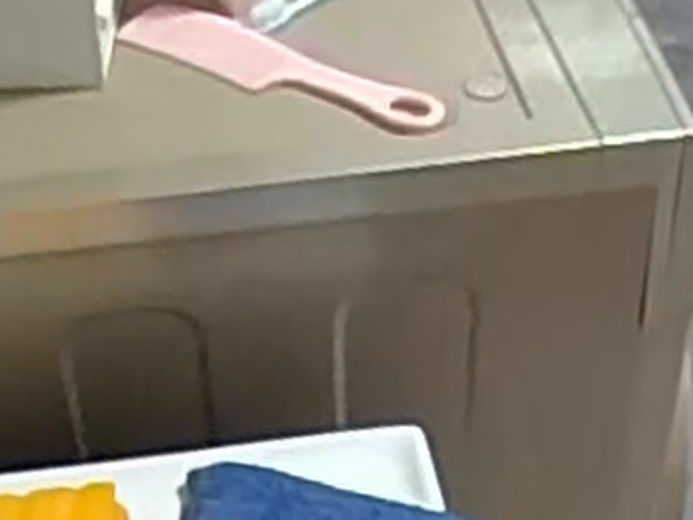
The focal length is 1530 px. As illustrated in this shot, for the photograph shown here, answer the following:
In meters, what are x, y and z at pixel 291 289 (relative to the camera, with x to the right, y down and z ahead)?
(-0.032, 0.017, 0.887)

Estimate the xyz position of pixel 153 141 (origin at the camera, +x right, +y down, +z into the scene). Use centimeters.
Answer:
(-10.8, -6.7, 84.9)

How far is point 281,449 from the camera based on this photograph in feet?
2.738

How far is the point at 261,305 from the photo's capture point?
896mm

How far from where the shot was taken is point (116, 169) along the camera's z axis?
0.833 meters

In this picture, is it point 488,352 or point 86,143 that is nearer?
point 86,143

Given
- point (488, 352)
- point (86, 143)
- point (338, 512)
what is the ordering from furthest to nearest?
point (488, 352) > point (86, 143) > point (338, 512)

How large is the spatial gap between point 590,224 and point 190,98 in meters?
0.239

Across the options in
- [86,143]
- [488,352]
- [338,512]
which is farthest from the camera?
[488,352]

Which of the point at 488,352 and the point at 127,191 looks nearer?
the point at 127,191

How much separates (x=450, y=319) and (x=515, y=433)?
0.380 ft

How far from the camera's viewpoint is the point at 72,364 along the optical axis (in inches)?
35.48

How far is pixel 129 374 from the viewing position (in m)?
0.914

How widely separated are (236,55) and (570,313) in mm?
252

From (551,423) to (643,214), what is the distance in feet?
0.592

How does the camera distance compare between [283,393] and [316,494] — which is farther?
[283,393]

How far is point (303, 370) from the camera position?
0.938 metres

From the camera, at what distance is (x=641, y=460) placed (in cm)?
103.8

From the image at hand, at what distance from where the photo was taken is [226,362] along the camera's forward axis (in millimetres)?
926

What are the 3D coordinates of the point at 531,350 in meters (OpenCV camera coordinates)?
(0.113, 0.056, 0.949)

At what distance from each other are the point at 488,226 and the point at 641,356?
0.163 meters

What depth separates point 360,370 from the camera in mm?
940

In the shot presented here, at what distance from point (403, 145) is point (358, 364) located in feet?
0.517
